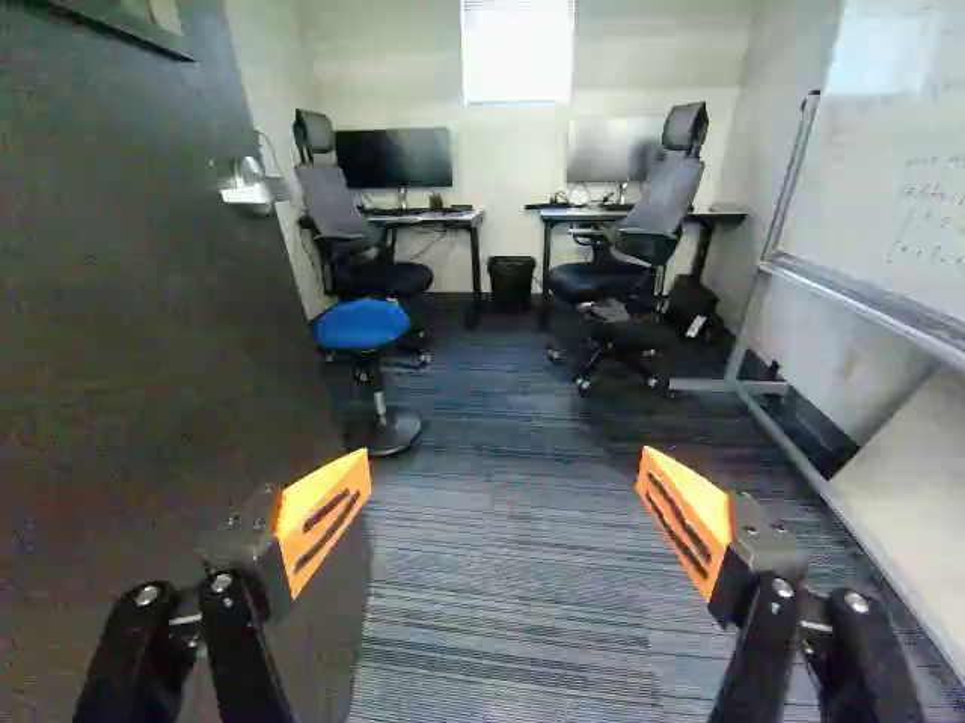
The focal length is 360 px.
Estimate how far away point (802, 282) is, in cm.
118.6
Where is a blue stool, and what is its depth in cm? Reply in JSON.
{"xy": [359, 327], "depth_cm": 120.8}
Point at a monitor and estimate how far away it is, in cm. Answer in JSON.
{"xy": [394, 157], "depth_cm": 245.1}
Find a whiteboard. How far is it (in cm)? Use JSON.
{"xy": [876, 214], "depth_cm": 95.5}
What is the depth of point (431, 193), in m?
2.722
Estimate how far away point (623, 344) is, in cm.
222.5
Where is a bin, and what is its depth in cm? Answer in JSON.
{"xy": [510, 271], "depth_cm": 273.1}
